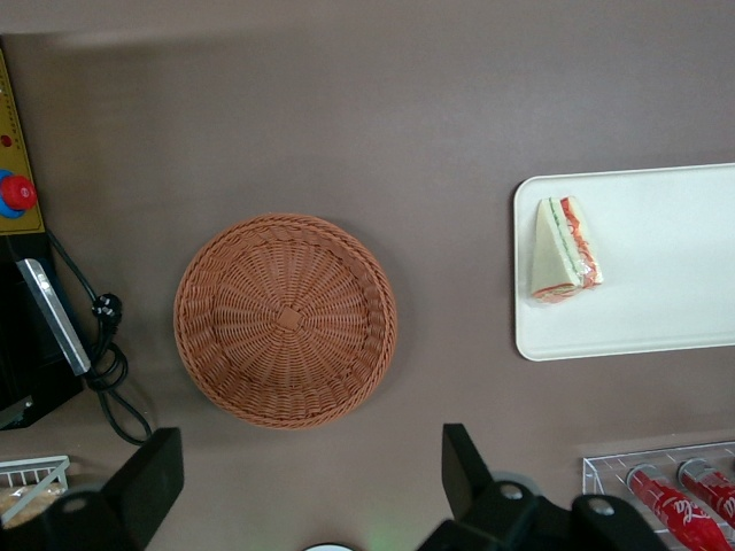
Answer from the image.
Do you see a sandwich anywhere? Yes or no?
Yes.
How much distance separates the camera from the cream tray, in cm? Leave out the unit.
65.3
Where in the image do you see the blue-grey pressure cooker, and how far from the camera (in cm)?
Not in the image.
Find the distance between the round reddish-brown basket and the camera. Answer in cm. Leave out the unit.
62.9
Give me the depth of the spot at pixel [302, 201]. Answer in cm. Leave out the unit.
61.6
